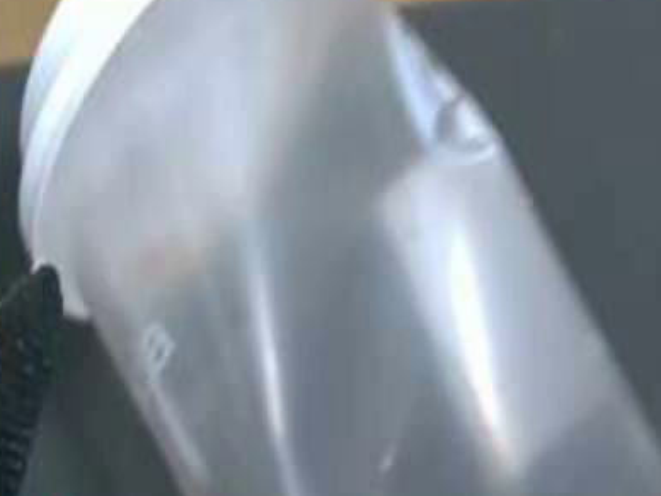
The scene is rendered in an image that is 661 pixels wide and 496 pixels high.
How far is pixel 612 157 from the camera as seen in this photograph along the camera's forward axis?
25.5cm

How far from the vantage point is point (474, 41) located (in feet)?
0.874

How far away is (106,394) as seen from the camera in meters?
0.219

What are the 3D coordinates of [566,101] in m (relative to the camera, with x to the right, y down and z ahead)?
(0.075, -0.035, 0.261)

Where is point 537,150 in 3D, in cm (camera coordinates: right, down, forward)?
(6.4, -2.2, 25.3)

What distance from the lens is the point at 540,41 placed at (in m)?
0.269

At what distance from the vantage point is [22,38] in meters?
0.261

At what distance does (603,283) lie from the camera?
23.9 cm

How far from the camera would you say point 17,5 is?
0.266 metres

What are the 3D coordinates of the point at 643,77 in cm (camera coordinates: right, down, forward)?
(10.2, -4.2, 26.7)

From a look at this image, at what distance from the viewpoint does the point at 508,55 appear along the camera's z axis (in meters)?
0.265

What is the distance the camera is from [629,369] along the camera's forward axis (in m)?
0.230
